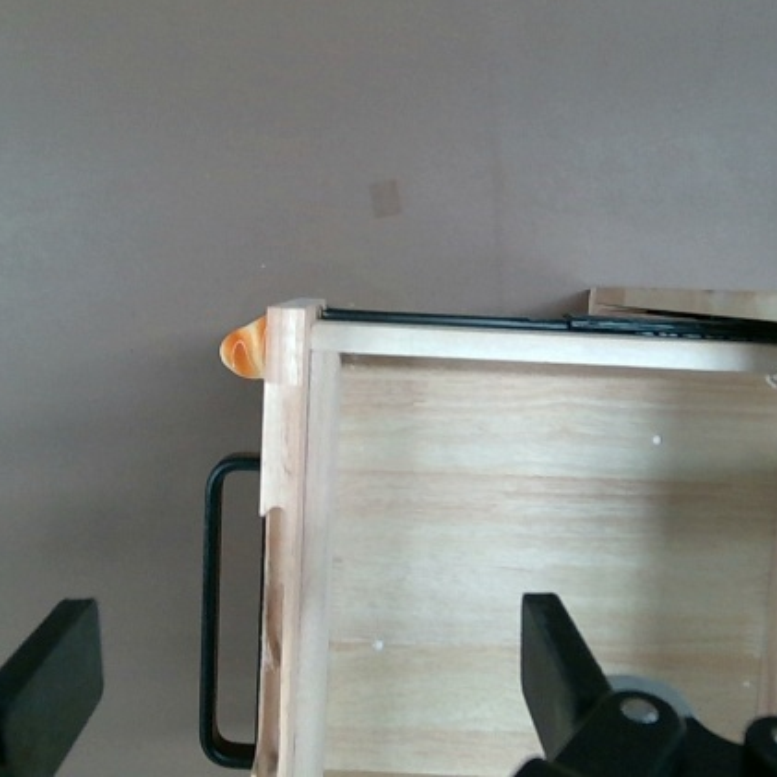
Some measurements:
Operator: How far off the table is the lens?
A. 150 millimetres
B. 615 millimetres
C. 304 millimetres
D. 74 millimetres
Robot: B.
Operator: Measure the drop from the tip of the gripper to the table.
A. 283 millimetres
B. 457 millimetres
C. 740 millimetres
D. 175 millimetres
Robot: B.
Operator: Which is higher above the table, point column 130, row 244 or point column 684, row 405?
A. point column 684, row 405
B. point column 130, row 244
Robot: A.
